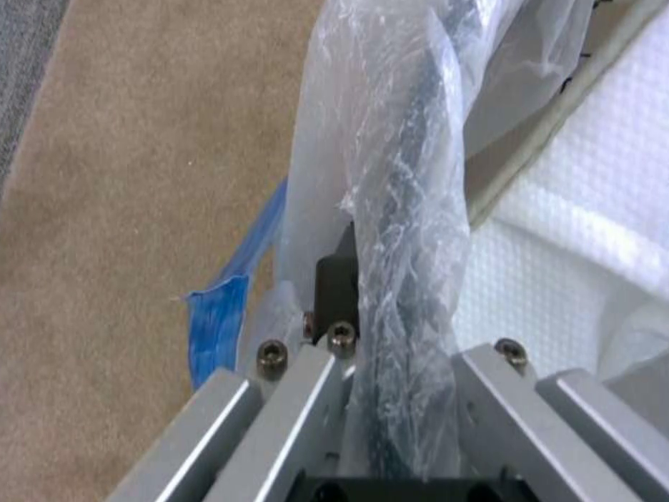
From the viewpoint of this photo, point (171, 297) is 40.4 cm away.
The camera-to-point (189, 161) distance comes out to 44.4 cm.
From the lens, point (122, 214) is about 41.2 cm away.
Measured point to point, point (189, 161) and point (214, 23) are 17.7 cm apart.
